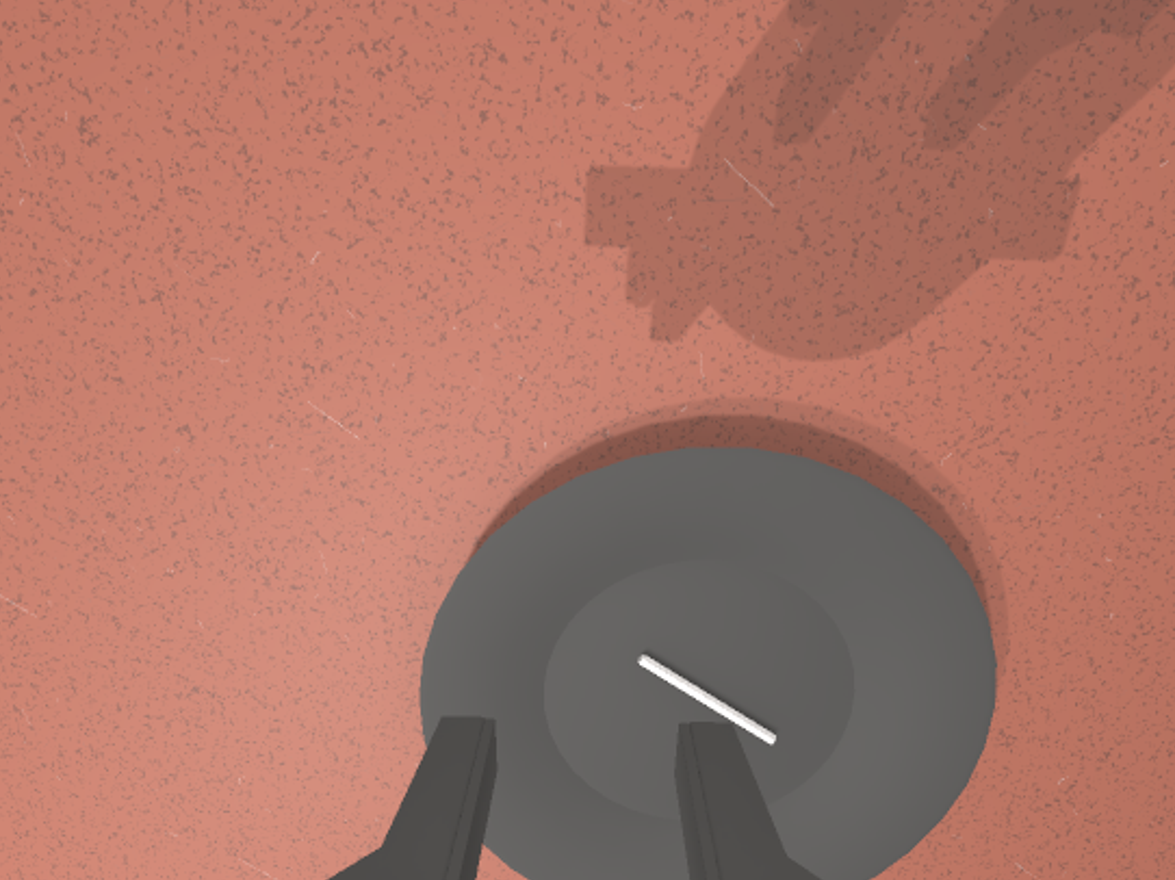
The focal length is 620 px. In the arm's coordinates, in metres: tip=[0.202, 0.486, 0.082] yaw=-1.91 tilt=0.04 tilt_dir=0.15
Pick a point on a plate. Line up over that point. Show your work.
Plate: pixel (746, 625)
Spot straight below the gripper: (598, 501)
Error right in the image ~ 0.058 m
Error up in the image ~ -0.052 m
Image right, in the arm's axes = (cos(yaw), sin(yaw)) = (cos(-1.91), sin(-1.91)) = (-0.333, -0.943)
Image up, in the arm's axes = (-sin(yaw), cos(yaw)) = (0.943, -0.333)
Move = error right * image right + error up * image up = 0.058 * (-0.333, -0.943) + (-0.052) * (0.943, -0.333) = (-0.068, -0.037) m
Target = tip + move = (0.202, 0.486) + (-0.068, -0.037) = (0.134, 0.449) m
Distance to move = sqrt((-0.068)**2 + (-0.037)**2) = 0.077 m
Already lined up (within 0.02 m)? 0.077 >= 0.02, so no
